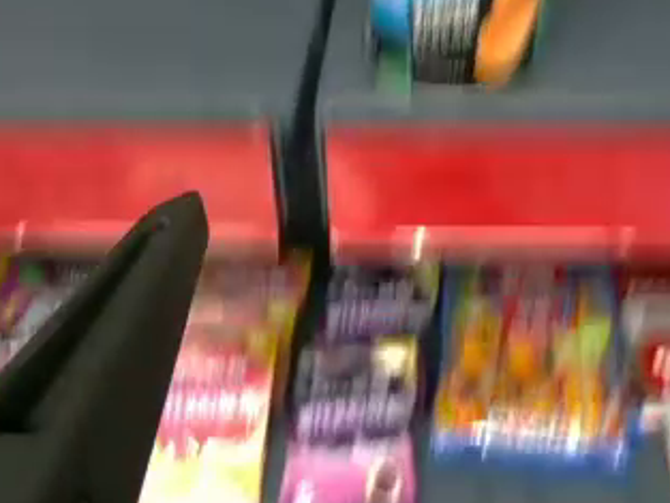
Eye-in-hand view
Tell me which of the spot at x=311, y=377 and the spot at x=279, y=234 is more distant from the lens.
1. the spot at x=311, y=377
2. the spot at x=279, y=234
1.
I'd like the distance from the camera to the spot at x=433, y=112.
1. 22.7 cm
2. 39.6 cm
1.
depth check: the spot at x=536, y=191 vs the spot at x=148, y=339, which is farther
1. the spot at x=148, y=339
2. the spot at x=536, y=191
2.
